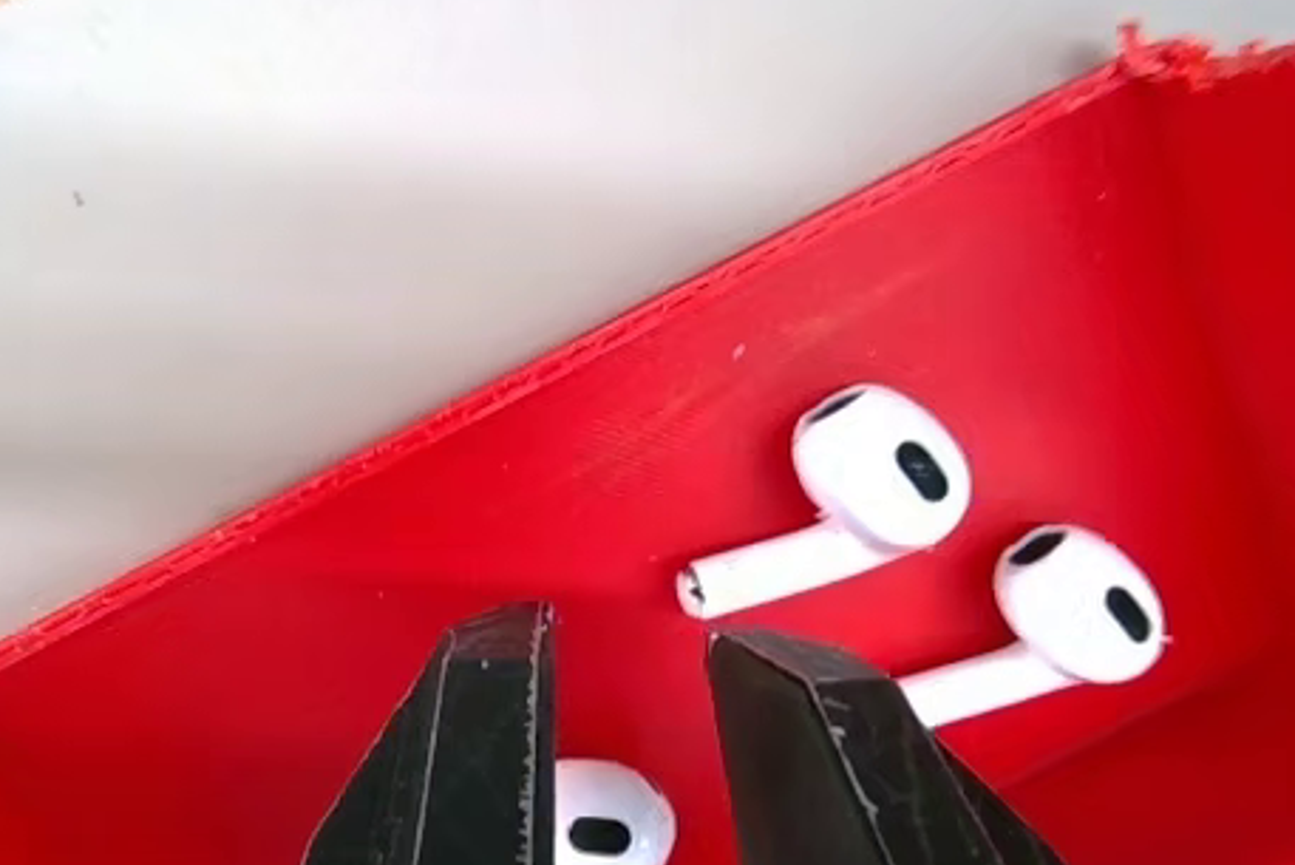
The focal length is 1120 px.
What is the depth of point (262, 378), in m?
0.115
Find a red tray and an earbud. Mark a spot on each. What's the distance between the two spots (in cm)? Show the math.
Red tray: at (1174, 299), depth: about 12.2 cm
Earbud: at (1086, 616), depth: about 12.0 cm
Difference across the image: about 3.6 cm
Depth difference = 12.2 - 12.0 = 0.2 cm
Total distance = sqrt(difference across the image^2 + depth difference^2) = sqrt(3.6^2 + 0.2^2) = 3.6 cm
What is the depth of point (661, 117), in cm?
11.4
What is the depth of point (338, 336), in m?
0.115
